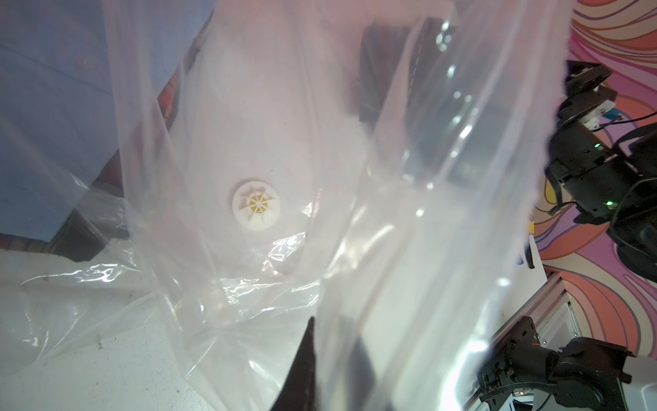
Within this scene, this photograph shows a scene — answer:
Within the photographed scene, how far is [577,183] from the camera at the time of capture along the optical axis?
28.3 cm

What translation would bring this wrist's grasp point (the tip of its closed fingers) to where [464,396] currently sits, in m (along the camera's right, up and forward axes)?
(0.223, -0.248, 0.281)

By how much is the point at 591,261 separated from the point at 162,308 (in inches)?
33.40

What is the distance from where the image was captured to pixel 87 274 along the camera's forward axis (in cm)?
19.7

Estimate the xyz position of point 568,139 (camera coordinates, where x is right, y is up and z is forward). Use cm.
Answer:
(29.9, 7.3, 28.5)

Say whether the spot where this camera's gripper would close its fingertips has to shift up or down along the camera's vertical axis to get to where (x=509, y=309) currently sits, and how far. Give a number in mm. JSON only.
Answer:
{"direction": "down", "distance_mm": 154}

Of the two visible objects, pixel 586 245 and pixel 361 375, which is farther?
pixel 586 245

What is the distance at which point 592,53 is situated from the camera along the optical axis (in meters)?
0.48

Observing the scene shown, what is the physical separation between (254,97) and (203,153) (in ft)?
0.30

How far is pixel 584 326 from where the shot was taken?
1.891 ft

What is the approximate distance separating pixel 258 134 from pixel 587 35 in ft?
2.33

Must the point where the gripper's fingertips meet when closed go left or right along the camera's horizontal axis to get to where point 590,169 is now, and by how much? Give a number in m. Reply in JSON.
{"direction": "right", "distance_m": 0.313}

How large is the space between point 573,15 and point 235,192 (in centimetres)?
77.1

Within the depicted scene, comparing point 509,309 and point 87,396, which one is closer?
point 87,396

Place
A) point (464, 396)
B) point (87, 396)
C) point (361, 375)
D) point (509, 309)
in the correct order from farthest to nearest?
point (509, 309) → point (464, 396) → point (87, 396) → point (361, 375)

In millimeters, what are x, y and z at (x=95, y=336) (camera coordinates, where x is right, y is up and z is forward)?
(-197, -106, 193)

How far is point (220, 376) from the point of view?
0.757 feet

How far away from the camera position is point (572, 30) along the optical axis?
1.641ft

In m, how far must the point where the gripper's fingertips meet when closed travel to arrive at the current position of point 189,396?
0.21

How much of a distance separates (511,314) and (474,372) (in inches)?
6.16

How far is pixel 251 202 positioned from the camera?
0.872 ft

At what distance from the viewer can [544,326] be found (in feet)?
1.69

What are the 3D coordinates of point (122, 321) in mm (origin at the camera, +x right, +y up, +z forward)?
(-183, -99, 202)

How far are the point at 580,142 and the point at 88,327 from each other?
542mm

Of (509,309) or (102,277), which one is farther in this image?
(509,309)

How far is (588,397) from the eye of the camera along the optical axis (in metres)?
0.31

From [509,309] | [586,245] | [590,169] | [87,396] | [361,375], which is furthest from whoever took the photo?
[586,245]
